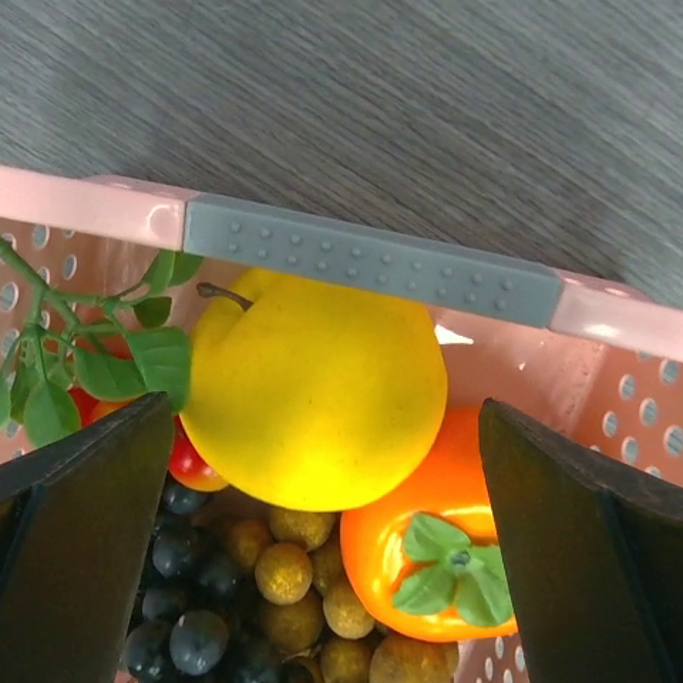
find the forward offset of the basket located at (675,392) from the fingertips along the tool axis
Measure in cm. Roughly is fine.
approximately 1 cm
Horizontal alignment with the basket requires moving which way, left or right?
right
